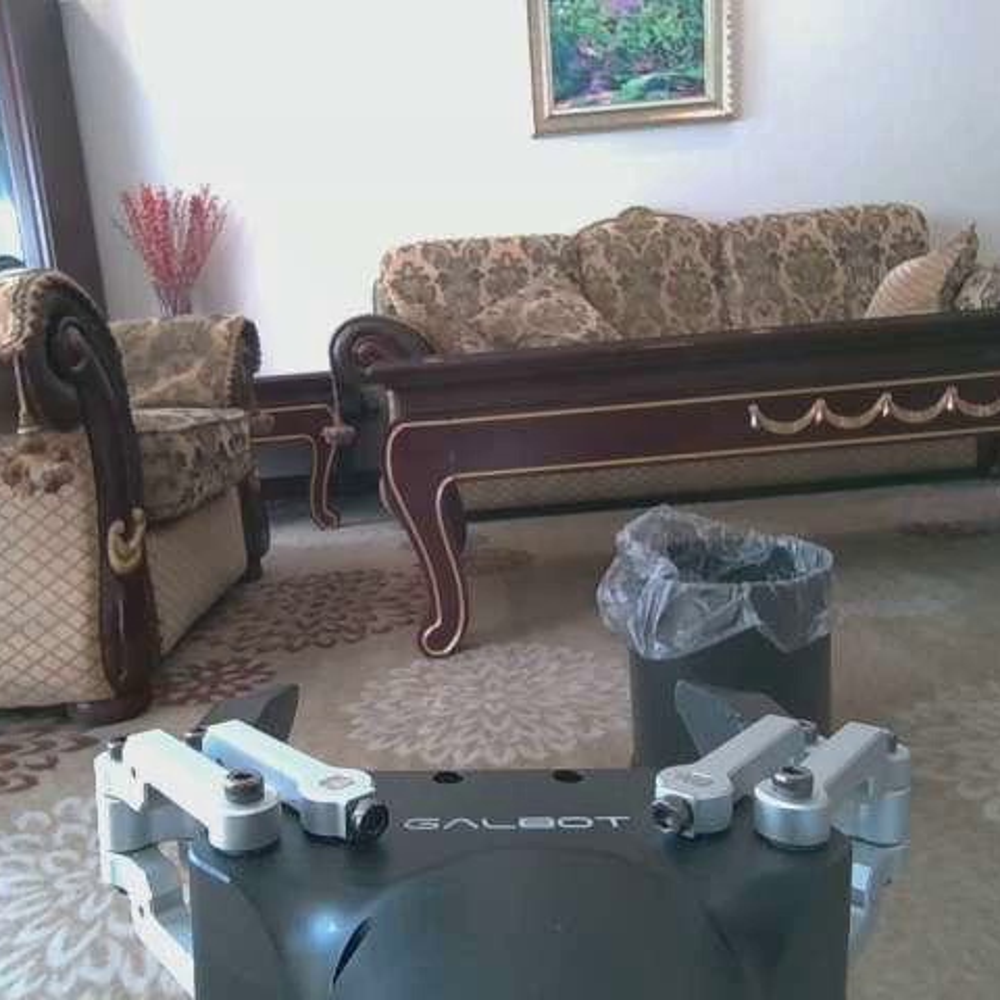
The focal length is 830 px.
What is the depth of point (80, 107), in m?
3.248
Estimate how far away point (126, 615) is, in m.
1.246
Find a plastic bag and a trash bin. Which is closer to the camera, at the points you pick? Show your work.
Plastic bag: pixel (696, 563), depth ≈ 99.4 cm
Trash bin: pixel (723, 605), depth ≈ 80.2 cm
Compare the depths: 80.2 < 99.4
Answer: trash bin
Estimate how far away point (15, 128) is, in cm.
287.1
